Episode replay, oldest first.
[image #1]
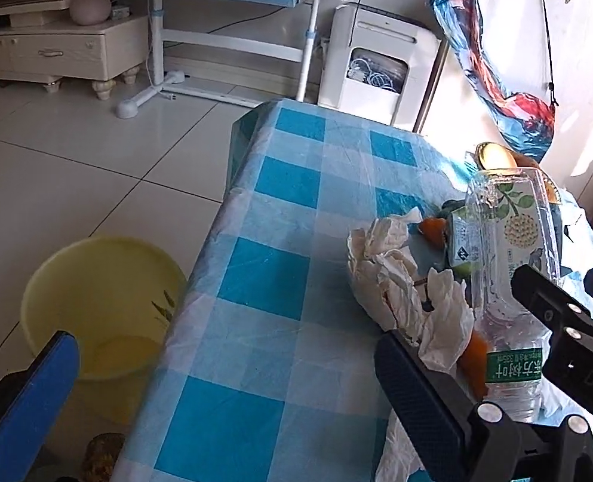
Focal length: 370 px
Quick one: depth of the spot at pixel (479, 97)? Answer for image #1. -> 1076 millimeters
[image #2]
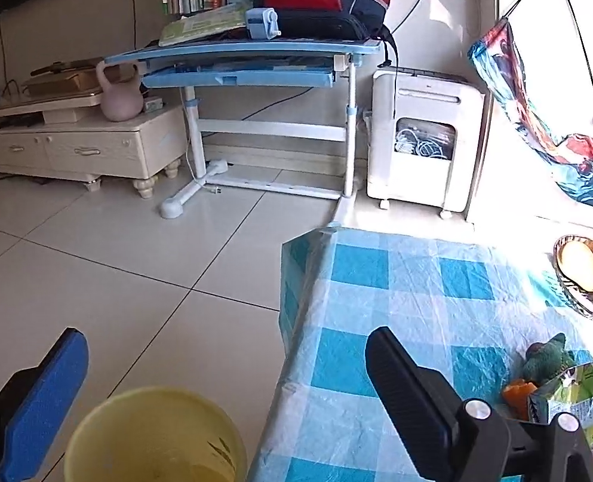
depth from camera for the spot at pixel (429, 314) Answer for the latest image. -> 307 millimeters
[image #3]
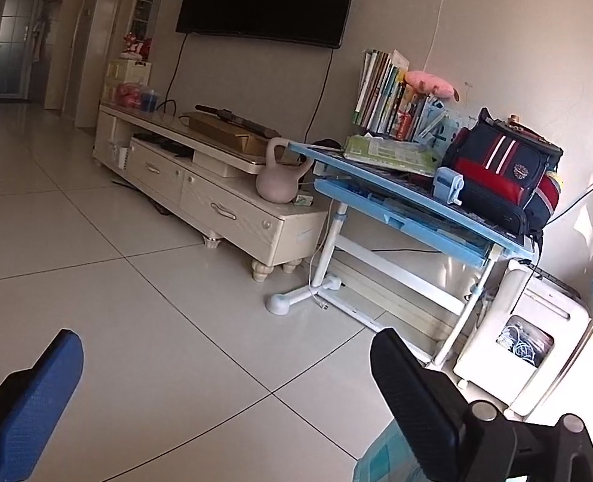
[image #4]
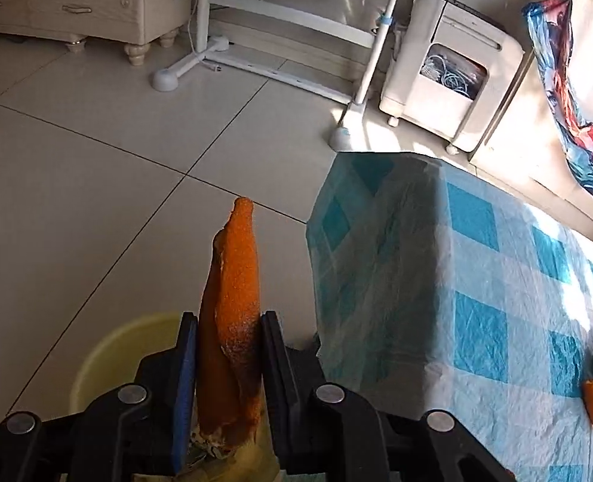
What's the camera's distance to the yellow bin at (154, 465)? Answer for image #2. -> 482 millimeters
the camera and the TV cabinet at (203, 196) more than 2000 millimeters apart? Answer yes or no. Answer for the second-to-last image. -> no
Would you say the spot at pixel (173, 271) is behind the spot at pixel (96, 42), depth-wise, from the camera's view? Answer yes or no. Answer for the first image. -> no
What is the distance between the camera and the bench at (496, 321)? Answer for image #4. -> 236 millimeters
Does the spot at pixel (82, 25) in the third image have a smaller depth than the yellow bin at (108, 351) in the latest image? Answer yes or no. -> no
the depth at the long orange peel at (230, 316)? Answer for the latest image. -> 111 millimeters
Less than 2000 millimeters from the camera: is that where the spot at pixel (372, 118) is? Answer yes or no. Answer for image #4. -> yes
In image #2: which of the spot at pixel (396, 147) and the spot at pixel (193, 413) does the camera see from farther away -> the spot at pixel (396, 147)
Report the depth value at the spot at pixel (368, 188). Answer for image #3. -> 1127 millimeters
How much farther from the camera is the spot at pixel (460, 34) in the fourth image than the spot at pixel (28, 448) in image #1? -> 797 millimeters
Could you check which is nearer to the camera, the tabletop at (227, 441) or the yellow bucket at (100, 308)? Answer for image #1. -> the tabletop
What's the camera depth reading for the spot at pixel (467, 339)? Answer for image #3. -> 1184 millimeters
